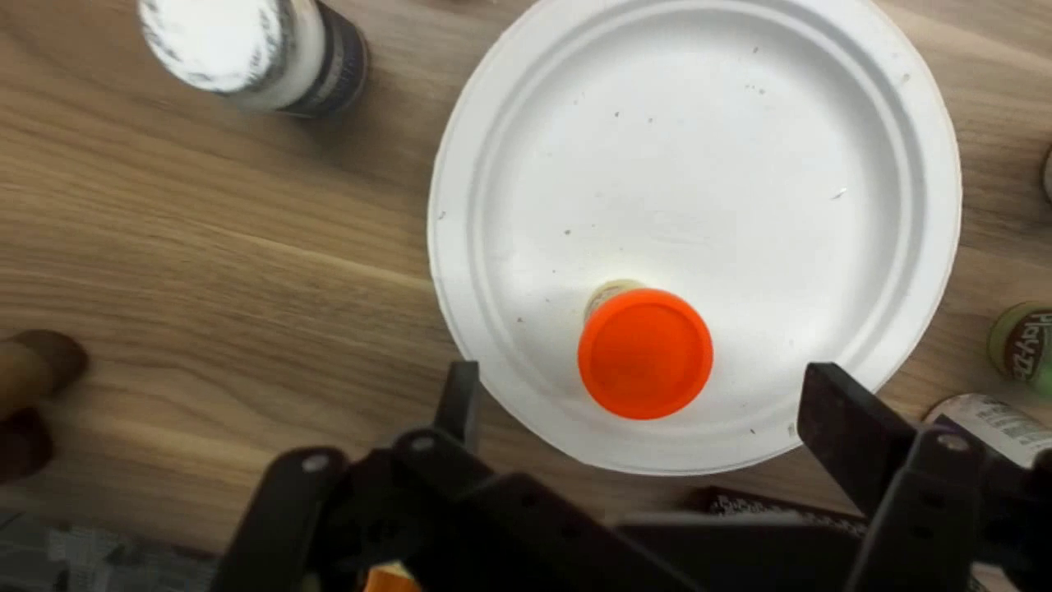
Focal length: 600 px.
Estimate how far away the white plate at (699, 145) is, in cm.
24.6
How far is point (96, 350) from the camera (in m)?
0.285
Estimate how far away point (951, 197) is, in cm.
24.3
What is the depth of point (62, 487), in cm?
30.4
